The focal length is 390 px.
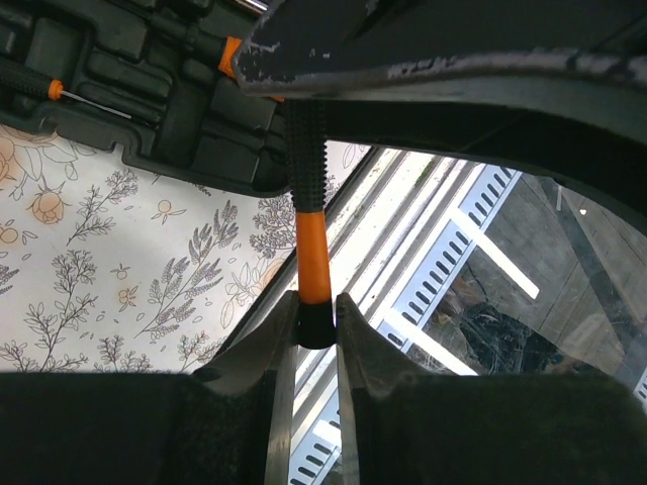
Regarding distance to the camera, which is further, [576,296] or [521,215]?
[576,296]

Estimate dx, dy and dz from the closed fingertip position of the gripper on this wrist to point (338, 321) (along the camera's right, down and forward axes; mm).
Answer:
(7, 2, -40)

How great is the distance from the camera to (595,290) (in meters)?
0.438

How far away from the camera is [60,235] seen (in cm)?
23.7

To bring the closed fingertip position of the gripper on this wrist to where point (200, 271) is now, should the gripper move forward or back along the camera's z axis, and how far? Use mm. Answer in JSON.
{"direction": "forward", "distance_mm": 122}

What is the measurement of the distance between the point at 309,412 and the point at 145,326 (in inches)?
5.69

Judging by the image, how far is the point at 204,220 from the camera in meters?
0.269

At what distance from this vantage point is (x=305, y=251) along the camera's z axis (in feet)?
0.425

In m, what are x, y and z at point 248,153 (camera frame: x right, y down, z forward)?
(-0.050, -0.061, 0.252)

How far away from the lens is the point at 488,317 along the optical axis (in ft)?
1.246

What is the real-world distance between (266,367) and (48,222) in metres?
0.224

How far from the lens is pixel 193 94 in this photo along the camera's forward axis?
0.243 metres

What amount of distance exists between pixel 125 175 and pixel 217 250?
75mm

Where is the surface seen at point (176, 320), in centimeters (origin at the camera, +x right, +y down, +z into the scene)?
(-10.3, 5.0, 26.9)

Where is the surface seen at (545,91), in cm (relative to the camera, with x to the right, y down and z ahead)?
(3.5, -2.5, 6.2)

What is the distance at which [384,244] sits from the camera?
327 millimetres

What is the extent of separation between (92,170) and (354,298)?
0.206 m

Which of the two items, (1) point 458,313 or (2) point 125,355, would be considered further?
(1) point 458,313

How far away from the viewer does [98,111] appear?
0.713ft

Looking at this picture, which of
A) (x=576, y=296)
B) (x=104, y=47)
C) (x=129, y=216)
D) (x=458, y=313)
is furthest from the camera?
(x=576, y=296)

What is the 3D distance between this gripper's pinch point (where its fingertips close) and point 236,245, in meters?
0.145

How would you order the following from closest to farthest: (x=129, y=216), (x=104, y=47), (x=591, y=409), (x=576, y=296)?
(x=591, y=409) → (x=104, y=47) → (x=129, y=216) → (x=576, y=296)

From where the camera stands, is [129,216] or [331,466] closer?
[129,216]

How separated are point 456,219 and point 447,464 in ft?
1.124

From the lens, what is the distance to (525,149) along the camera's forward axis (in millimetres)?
98

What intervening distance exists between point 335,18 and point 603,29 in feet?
0.181

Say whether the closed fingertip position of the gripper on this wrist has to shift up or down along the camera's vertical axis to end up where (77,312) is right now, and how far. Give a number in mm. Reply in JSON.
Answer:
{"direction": "down", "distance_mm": 22}
